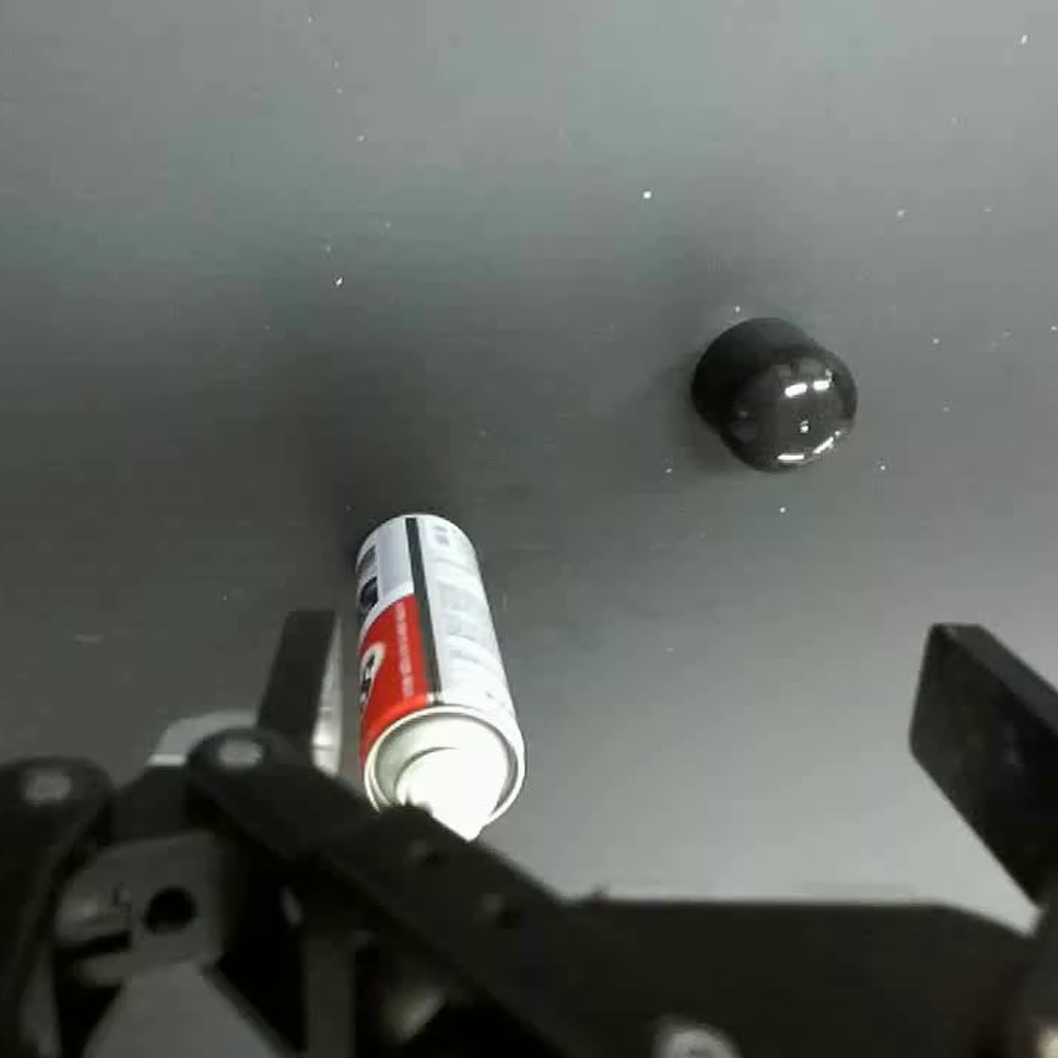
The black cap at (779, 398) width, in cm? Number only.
6.5

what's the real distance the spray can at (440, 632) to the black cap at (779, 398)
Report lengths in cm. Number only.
15.5

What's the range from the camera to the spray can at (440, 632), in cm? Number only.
37.2

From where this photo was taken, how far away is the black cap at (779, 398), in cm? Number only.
40.1

